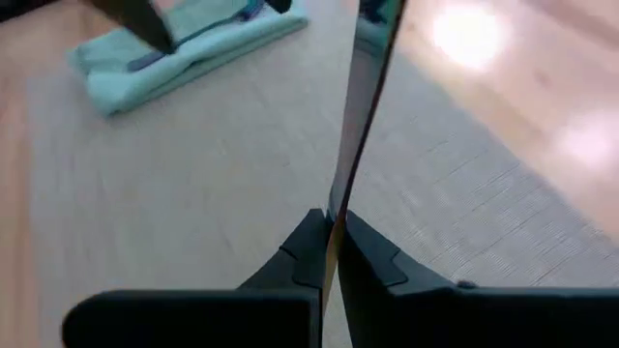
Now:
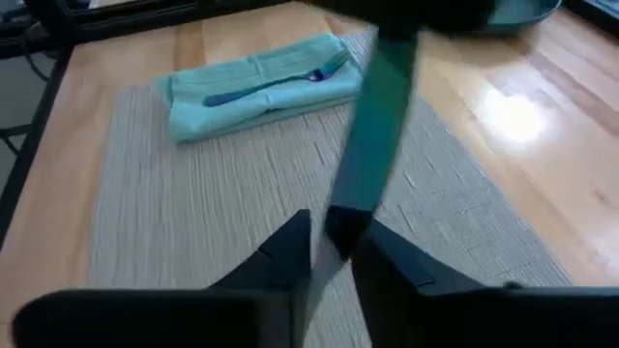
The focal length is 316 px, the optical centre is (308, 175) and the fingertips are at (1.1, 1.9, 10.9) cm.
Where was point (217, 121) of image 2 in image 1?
[143, 85]
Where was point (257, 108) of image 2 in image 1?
[181, 63]
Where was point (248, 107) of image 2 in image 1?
[171, 65]
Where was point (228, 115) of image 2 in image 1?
[152, 77]
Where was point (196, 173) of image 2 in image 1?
[135, 143]
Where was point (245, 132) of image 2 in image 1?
[177, 91]
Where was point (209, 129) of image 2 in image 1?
[136, 95]
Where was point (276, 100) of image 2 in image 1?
[199, 50]
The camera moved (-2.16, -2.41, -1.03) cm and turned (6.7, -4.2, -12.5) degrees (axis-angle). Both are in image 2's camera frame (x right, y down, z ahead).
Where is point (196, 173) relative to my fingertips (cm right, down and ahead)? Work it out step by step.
In image 1: (135, 143)
Lens distortion: small
Corrected for the turn = (135, 143) rotated by (-6.7, 4.2, 12.5) degrees = (172, 148)
Shift in y = 148 - 173 = -25 px
Pixels from centre = 148 - 175 = -27 px
Depth = (focal length * move down - pixels from centre * move ahead) / shift = (316 * (-2.41) - (-27) * (-1.03)) / (-25) = (-761.56 - 27.81) / (-25) = -789.37 / (-25) = 31.6 cm
Right of the camera = (x - centre x) * depth / focal length = (196 - 308) * 31.6 / 316 = -11.2 cm
Down from the camera = (y - centre y) * depth / focal length = (173 - 175) * 31.6 / 316 = -0.2 cm
From the fingertips = (right, down, depth) - fingertips = (-11.2, -0.2, 31.6) - (1.1, 1.9, 10.9) = (-12.3, -2.1, 20.7) cm
Is that point where the fingertips would close? no
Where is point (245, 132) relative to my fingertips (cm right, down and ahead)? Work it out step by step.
In image 1: (177, 91)
Lens distortion: small
Corrected for the turn = (177, 91) rotated by (-6.7, 4.2, 12.5) degrees = (222, 109)
Shift in x = 222 - 245 = -23 px
Pixels from centre = 222 - 308 = -86 px
Depth = (focal length * move right - pixels from centre * move ahead) / shift = (316 * (-2.16) - (-86) * (-1.03)) / (-23) = (-682.56 - 88.58) / (-23) = -771.14 / (-23) = 33.5 cm
Right of the camera = (x - centre x) * depth / focal length = (245 - 308) * 33.5 / 316 = -6.7 cm
Down from the camera = (y - centre y) * depth / focal length = (132 - 175) * 33.5 / 316 = -4.6 cm
From the fingertips = (right, down, depth) - fingertips = (-6.7, -4.6, 33.5) - (1.1, 1.9, 10.9) = (-7.8, -6.5, 22.6) cm
Is that point where the fingertips would close? no
